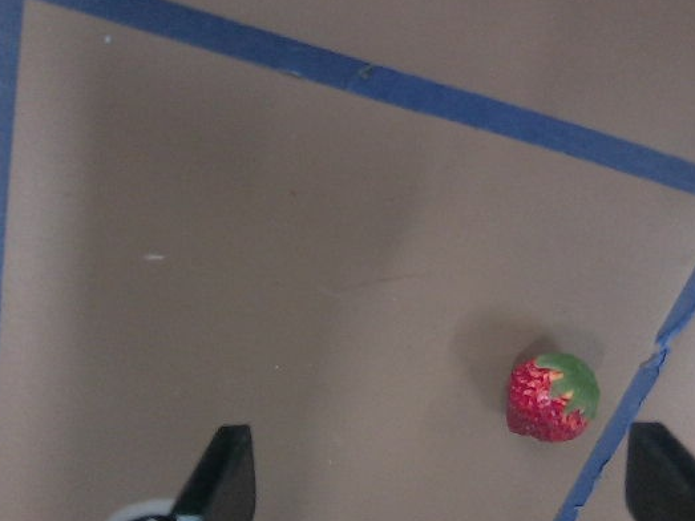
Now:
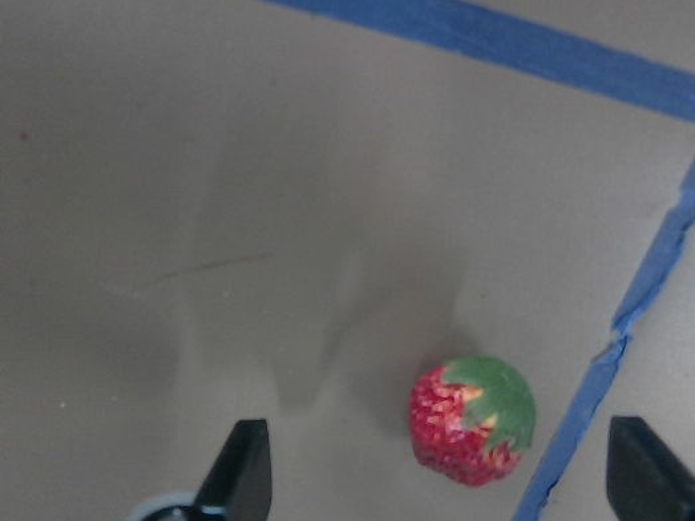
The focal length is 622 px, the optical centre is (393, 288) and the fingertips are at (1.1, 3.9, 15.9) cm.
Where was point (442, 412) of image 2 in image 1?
[534, 387]
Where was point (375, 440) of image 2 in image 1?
[478, 412]
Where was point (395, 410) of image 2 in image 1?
[495, 390]
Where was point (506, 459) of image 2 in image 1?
[578, 423]
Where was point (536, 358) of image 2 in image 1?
[599, 360]
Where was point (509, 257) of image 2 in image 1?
[585, 286]
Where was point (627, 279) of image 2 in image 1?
[668, 307]
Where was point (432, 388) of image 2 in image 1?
[527, 371]
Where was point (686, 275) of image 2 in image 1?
out of view
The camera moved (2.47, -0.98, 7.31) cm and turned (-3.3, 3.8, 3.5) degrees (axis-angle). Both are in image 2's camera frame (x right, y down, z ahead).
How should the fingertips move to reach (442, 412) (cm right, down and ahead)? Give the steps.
In image 1: (534, 387)
Lens distortion: small
Without the rotation = (534, 387) rotated by (3.3, -3.8, -3.5) degrees = (495, 342)
Parallax in y = 342 − 412 = -70 px
Pixels from centre = 342 − 288 = 54 px
Depth = (focal length × move down − pixels from centre × move ahead) / parallax = (622 × (-0.98) − 54 × 7.31) / (-70) = (-609.56 − 394.74) / (-70) = -1004.3 / (-70) = 14.3 cm
Right of the camera = (x − centre x) × depth / focal length = (442 − 393) × 14.3 / 622 = 1.1 cm
Down from the camera = (y − centre y) × depth / focal length = (412 − 288) × 14.3 / 622 = 2.9 cm
Offset = (right, down, depth) − fingertips = (1.1, 2.9, 14.3) − (1.1, 3.9, 15.9) = (0.0, -1.0, -1.6) cm
Between the fingers? maybe
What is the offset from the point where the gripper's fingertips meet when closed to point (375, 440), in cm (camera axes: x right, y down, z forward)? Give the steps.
In image 1: (478, 412)
Lens distortion: small
Without the rotation = (478, 412) rotated by (3.3, -3.8, -3.5) degrees = (442, 370)
Parallax in y = 370 − 440 = -70 px
Pixels from centre = 370 − 288 = 82 px
Depth = (focal length × move down − pixels from centre × move ahead) / parallax = (622 × (-0.98) − 82 × 7.31) / (-70) = (-609.56 − 599.42) / (-70) = -1208.98 / (-70) = 17.3 cm
Right of the camera = (x − centre x) × depth / focal length = (375 − 393) × 17.3 / 622 = -0.5 cm
Down from the camera = (y − centre y) × depth / focal length = (440 − 288) × 17.3 / 622 = 4.2 cm
Offset = (right, down, depth) − fingertips = (-0.5, 4.2, 17.3) − (1.1, 3.9, 15.9) = (-1.6, 0.3, 1.4) cm
Between the fingers? maybe
